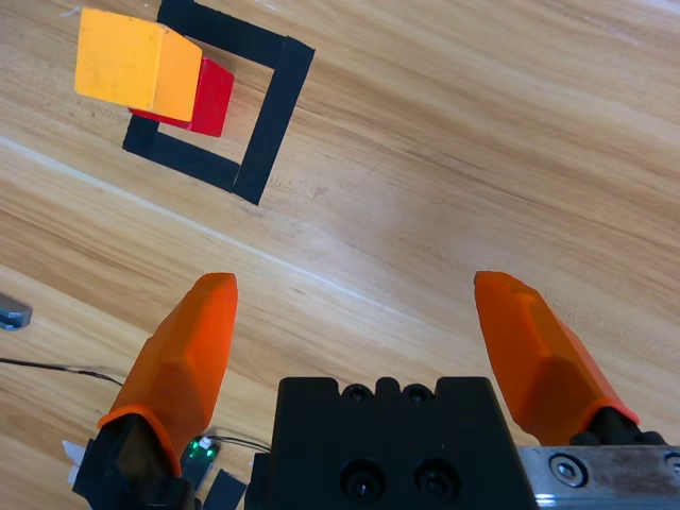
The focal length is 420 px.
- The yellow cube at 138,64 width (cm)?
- 4 cm
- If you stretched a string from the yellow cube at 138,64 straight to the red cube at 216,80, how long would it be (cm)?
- 6 cm
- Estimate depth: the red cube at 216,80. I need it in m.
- 0.24 m
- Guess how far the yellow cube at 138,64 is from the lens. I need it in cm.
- 19 cm
